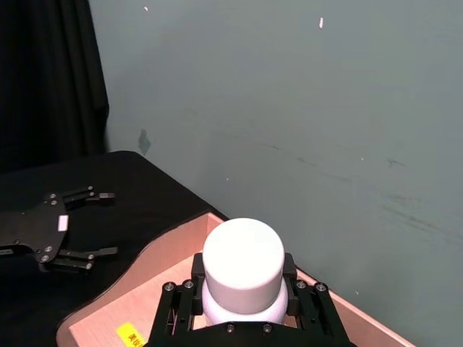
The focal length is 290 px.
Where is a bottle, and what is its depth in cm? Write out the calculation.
Location: (243, 251)
Opposite edges: (205, 271), (281, 270)
Size in the image = sqrt((281 - 205)^2 + (271 - 270)^2) = 76 px
Actual size: about 3.1 cm
Distance from the camera = focal length * actual size / size in the image = 290 * 3.1 / 76 = 11.8 cm
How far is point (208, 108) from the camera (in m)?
0.553
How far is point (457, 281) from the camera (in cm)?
31.6
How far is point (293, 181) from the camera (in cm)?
44.9
